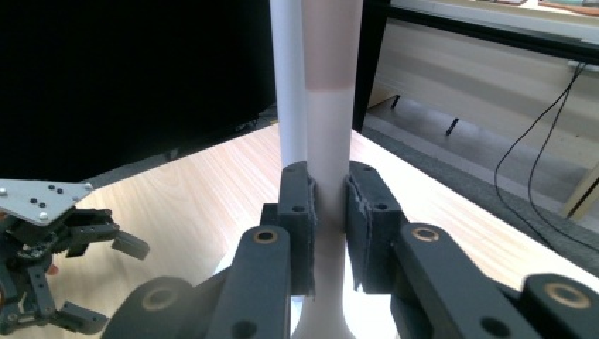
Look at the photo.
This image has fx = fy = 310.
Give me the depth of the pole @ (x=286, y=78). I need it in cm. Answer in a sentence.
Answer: The pole @ (x=286, y=78) is at a depth of 18.1 centimeters.
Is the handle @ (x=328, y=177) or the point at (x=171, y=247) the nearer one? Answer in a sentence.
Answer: When the handle @ (x=328, y=177) and the point at (x=171, y=247) are compared by distance to the camera, the closer is the handle @ (x=328, y=177).
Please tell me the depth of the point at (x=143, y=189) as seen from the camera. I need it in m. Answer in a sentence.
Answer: The range from the camera to the point at (x=143, y=189) is 0.501 meters.
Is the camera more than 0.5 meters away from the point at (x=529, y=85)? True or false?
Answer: true
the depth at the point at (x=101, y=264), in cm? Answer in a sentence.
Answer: The distance from the camera to the point at (x=101, y=264) is 38.9 centimeters.
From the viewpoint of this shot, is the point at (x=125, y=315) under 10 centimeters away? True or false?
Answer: true
